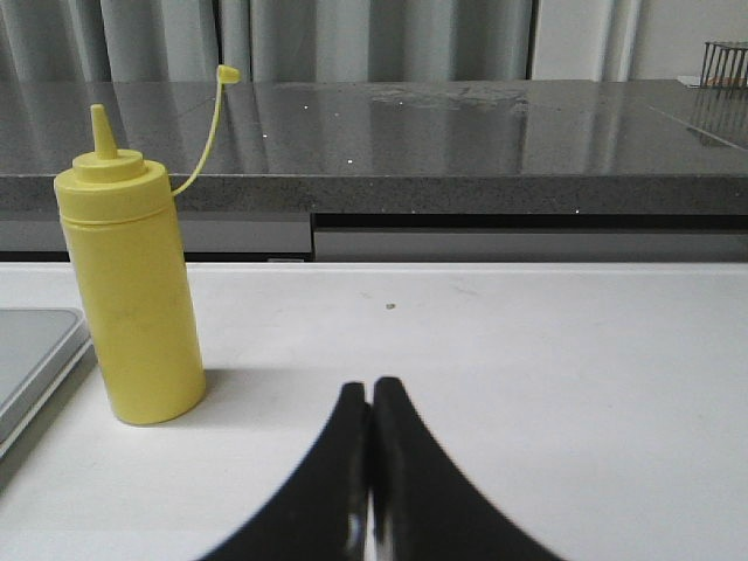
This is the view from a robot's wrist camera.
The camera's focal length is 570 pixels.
For the shortest reach from an image edge to the bottle at x=118, y=210, should the arm enter from the left or right edge? Left
Which side of the frame should the arm head for if it wants to touch the scale at x=42, y=341: left or right? Left
